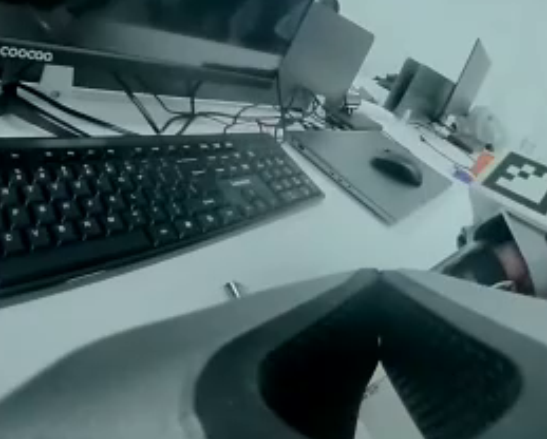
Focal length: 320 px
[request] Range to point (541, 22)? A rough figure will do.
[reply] It's about 1.2 meters away.
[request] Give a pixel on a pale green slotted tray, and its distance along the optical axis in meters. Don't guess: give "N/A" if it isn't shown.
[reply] N/A
